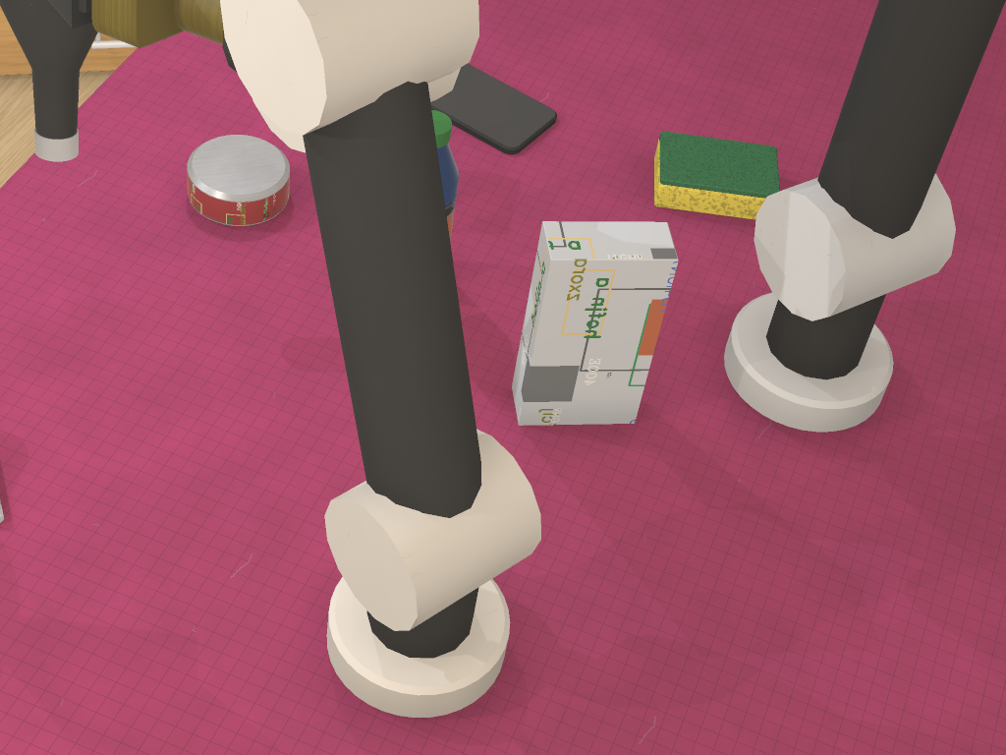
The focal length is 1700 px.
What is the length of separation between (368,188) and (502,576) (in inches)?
15.44

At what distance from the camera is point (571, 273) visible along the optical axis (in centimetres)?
118.9

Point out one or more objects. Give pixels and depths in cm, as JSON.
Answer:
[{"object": "box", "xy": [592, 321], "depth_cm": 122.7}, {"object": "sponge", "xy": [713, 175], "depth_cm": 148.7}]

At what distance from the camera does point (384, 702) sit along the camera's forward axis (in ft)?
3.622

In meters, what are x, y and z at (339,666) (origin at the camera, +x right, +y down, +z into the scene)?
(-0.107, 0.189, 1.117)

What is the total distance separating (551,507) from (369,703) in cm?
22.0

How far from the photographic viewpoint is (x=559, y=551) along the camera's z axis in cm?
122.4

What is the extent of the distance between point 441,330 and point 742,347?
0.441 m

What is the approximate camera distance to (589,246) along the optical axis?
1.190 metres

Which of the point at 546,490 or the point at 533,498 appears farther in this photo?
the point at 546,490

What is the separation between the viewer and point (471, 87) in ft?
5.151

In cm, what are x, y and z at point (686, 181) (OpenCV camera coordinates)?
(15.9, -17.0, 147.7)

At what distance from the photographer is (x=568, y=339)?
123.8 cm

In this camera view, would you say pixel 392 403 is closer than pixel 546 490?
Yes

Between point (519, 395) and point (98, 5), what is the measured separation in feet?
1.427

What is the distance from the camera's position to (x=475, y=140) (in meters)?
1.532

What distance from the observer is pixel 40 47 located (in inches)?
44.71
